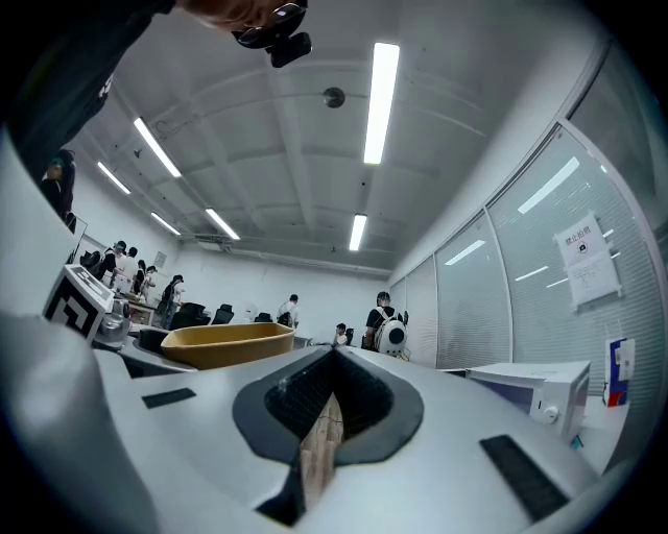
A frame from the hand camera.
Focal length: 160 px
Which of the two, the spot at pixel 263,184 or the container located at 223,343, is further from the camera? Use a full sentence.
Between the spot at pixel 263,184 and the container located at 223,343, the more distant from the lens is the spot at pixel 263,184.
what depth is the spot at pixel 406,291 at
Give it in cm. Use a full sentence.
In camera coordinates, the spot at pixel 406,291 has a depth of 294.2 centimeters.
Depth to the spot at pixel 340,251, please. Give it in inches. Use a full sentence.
Seen from the camera, the spot at pixel 340,251 lies at a depth of 172.1 inches.
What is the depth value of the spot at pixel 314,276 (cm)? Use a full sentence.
Measured from the camera, the spot at pixel 314,276 is 424.3 centimeters away.
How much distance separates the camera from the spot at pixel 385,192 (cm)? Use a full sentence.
The distance between the lens and the spot at pixel 385,192 is 273.8 centimeters.
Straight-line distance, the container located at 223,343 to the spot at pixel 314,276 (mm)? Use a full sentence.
The container located at 223,343 and the spot at pixel 314,276 are 4136 millimeters apart.
